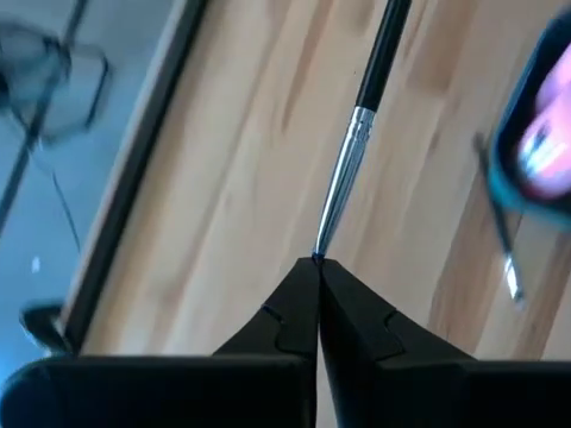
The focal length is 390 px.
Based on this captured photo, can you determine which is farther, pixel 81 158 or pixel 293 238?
pixel 81 158

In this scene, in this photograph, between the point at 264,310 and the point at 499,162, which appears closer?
the point at 264,310

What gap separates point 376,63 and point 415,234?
257 mm

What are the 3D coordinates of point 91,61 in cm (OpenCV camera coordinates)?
(-81.3, -63.8, 159.4)

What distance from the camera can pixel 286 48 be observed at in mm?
395

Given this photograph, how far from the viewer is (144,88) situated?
42.3 cm

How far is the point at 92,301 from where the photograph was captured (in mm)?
412

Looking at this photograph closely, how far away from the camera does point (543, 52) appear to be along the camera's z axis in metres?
0.26

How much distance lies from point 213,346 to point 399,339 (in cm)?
34.1

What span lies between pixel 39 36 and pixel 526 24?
54.41 inches

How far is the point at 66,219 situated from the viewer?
59.80 inches

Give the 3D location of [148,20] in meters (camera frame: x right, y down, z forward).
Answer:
(-0.552, -0.775, 1.535)

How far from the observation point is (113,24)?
158.8cm

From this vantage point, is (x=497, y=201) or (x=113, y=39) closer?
(x=497, y=201)

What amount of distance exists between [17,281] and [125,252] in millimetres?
1483

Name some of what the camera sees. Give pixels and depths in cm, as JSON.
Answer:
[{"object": "paintbrush", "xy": [357, 132], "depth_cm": 10.0}]

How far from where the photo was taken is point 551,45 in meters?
0.26

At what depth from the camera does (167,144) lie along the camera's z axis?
42.1 cm
